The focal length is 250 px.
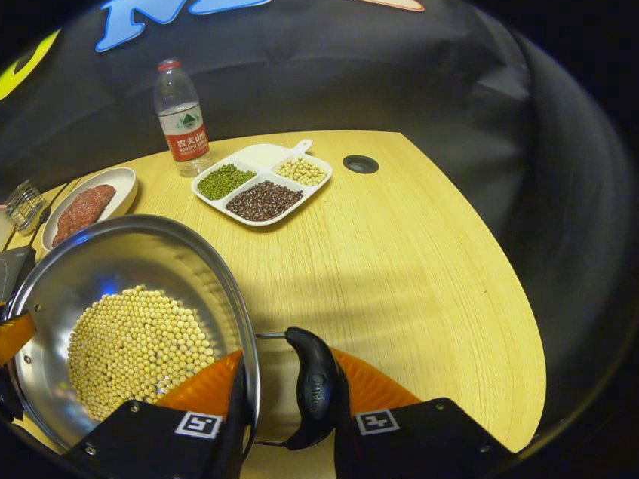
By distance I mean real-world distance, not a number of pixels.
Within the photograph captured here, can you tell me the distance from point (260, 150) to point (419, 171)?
25.0 cm

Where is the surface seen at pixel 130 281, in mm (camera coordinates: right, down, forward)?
(-181, 44, 178)

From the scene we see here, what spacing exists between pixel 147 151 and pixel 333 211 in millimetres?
430

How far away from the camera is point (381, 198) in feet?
0.966

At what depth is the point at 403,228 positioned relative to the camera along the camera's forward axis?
10.32 inches

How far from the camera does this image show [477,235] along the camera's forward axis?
0.855 ft

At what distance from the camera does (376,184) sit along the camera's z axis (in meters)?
0.315

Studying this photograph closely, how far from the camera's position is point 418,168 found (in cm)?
35.3

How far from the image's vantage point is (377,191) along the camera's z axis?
12.03 inches

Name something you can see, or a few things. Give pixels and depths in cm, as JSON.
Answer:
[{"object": "wooden table", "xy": [402, 264], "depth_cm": 22.8}]

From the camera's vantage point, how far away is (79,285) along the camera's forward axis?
15.1 centimetres

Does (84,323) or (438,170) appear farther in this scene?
(438,170)

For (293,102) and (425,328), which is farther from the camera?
(293,102)

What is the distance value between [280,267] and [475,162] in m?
0.531

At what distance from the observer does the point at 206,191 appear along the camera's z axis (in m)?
0.284

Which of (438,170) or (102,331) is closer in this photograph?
(102,331)

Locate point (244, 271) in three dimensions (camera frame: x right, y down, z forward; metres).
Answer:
(-0.070, 0.034, 0.218)

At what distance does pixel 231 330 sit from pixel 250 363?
53mm
